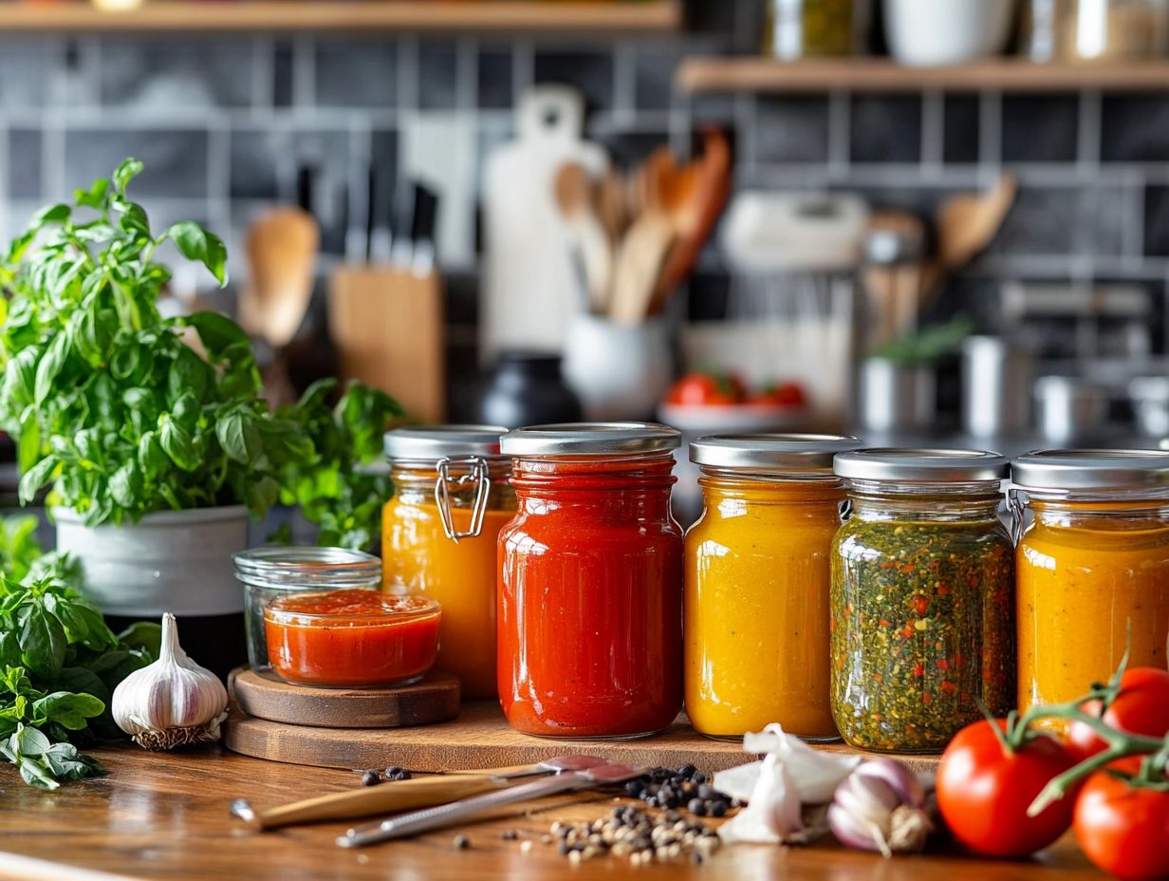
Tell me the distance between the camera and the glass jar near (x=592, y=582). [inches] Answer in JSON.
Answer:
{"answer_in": 40.9}
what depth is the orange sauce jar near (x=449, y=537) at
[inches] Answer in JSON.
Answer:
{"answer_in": 43.7}
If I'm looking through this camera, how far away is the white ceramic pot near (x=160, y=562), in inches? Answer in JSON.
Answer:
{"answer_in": 44.6}
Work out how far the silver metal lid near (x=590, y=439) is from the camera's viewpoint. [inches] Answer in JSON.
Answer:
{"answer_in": 40.8}
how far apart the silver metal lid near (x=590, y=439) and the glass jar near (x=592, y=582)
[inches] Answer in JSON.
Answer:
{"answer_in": 2.6}
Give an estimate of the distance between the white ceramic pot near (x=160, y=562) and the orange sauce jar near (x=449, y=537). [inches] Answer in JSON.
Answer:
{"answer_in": 5.8}
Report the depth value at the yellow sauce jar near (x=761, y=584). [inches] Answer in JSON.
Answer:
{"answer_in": 40.8}
